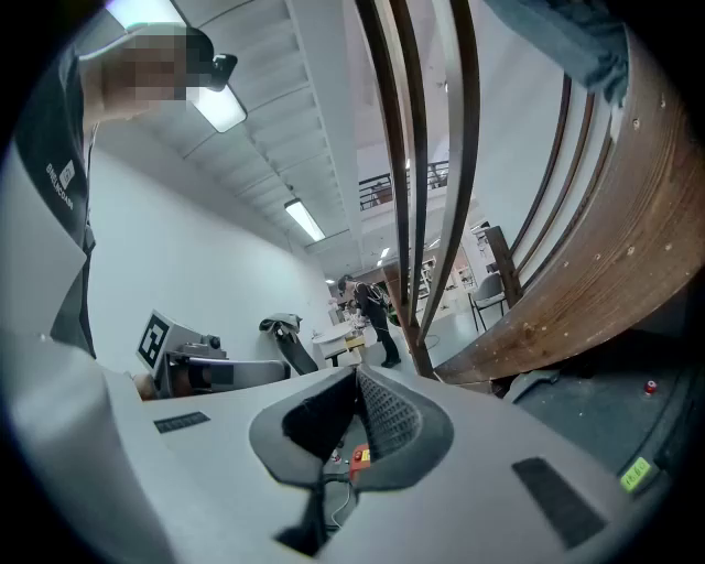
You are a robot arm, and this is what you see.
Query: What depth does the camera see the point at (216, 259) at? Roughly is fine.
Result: Somewhere near 1.1 m.
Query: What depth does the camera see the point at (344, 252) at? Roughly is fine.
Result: Somewhere near 4.7 m.
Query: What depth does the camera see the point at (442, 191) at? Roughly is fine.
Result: Somewhere near 3.4 m.
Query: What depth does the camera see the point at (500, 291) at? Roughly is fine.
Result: Somewhere near 1.7 m.
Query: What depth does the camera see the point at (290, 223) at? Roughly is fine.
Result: Somewhere near 2.6 m.
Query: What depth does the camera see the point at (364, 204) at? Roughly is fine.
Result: Somewhere near 4.0 m.
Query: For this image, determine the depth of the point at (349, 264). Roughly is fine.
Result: It's roughly 5.0 m from the lens.
